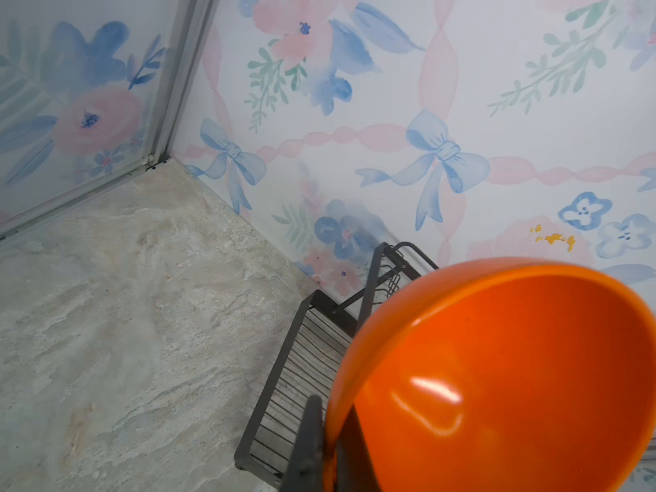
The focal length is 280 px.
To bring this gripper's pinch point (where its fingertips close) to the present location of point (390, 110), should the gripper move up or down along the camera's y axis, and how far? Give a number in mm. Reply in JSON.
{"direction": "up", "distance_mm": 246}

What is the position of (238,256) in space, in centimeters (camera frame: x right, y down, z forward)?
(-17.8, 2.1, 54.5)

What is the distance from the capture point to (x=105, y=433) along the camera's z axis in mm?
313

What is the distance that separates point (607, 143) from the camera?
1.231 ft

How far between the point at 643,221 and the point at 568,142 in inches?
6.66

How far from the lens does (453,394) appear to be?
0.130 meters

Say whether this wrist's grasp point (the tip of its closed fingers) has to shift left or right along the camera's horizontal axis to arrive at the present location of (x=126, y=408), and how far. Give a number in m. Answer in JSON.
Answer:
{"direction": "left", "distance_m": 0.249}

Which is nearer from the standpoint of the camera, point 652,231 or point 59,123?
point 59,123

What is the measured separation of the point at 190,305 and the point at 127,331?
8.8 cm

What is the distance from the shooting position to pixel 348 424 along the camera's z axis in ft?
0.248

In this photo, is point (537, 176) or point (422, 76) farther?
point (537, 176)

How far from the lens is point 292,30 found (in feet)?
1.328

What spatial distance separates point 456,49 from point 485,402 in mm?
402

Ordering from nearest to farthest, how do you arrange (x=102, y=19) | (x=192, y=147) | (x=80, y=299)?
(x=102, y=19) → (x=80, y=299) → (x=192, y=147)

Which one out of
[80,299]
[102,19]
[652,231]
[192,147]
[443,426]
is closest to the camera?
[443,426]

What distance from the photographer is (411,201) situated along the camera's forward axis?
495 mm

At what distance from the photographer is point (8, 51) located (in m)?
0.266

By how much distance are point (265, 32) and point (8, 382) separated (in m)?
0.513

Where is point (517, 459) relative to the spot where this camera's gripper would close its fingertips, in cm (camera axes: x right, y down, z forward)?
(8.2, 3.2, 2.2)

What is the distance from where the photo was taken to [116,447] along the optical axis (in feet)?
1.027

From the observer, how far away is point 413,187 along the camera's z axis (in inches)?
18.90

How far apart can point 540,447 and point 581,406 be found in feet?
0.076

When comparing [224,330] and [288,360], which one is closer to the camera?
[224,330]

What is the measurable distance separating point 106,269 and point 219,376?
220 mm

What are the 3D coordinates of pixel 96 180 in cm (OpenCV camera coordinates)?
(-40.2, -10.6, 48.1)

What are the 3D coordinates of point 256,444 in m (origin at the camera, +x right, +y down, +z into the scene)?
(-0.107, 0.275, 0.401)

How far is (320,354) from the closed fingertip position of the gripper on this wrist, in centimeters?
48.4
